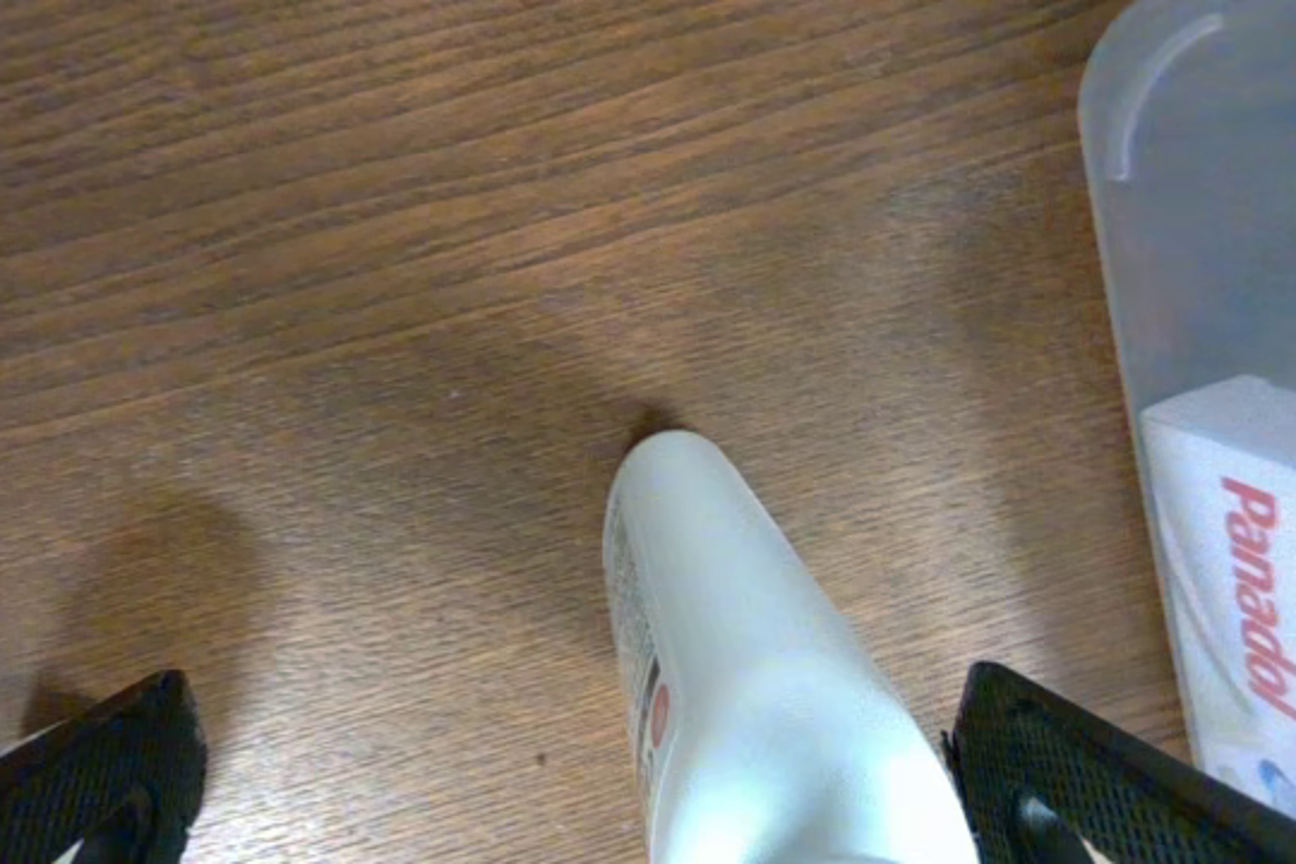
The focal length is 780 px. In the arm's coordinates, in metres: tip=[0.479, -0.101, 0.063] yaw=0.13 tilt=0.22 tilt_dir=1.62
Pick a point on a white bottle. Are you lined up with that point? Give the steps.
White bottle: pixel (788, 766)
Where the gripper would land: (578, 519)
Error right in the image ~ 0.018 m
Error up in the image ~ 0.013 m (measured in the arm's xy plane; from this camera angle, the point appears below the landing spot)
Image right, in the arm's axes = (cos(yaw), sin(yaw)) = (cos(0.13), sin(0.13)) = (0.992, 0.130)
Image up, in the arm's axes = (-sin(yaw), cos(yaw)) = (-0.130, 0.992)
Move = error right * image right + error up * image up = 0.018 * (0.992, 0.130) + 0.013 * (-0.130, 0.992) = (0.016, 0.015) m
Goal = tip + move = (0.479, -0.101) + (0.016, 0.015) = (0.495, -0.086) m
Distance to move = sqrt(0.016**2 + 0.015**2) = 0.022 m
Lined up (within 0.02 m)? 0.022 >= 0.02, so no
